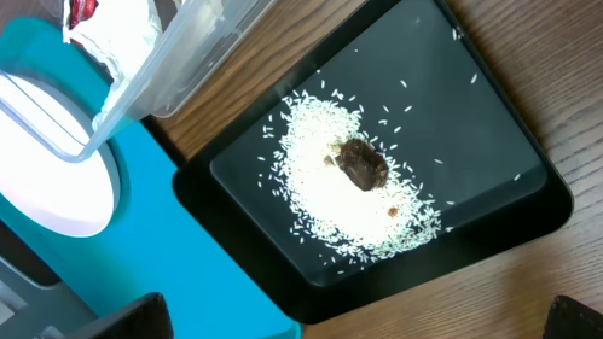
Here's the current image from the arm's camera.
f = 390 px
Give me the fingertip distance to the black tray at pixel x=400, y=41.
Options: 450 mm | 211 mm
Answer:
211 mm
